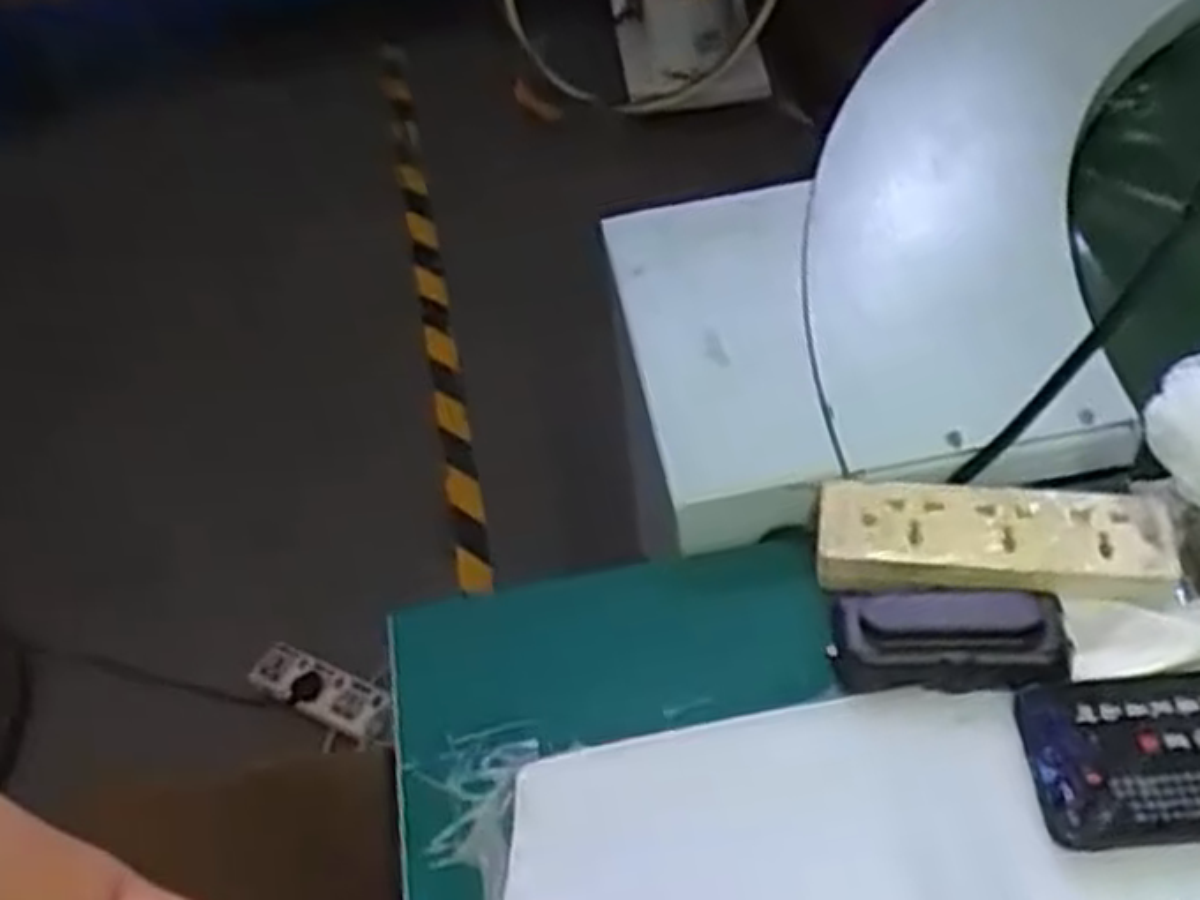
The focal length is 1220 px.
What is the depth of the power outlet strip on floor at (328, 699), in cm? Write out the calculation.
Edge pixels: (254, 663), (388, 724)
Physical size: about 18.4 cm
Apparent size = sqrt((388 - 254)^2 + (724 - 663)^2) = 147 px
Depth = focal length * physical size / apparent size = 1220 * 18.4 / 147 = 152.7 cm
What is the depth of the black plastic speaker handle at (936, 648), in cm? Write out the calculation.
Edge pixels: (830, 645), (1070, 642)
Physical size: about 11.2 cm
Apparent size = sqrt((1070 - 830)^2 + (645 - 642)^2) = 240 px
Depth = focal length * physical size / apparent size = 1220 * 11.2 / 240 = 56.9 cm
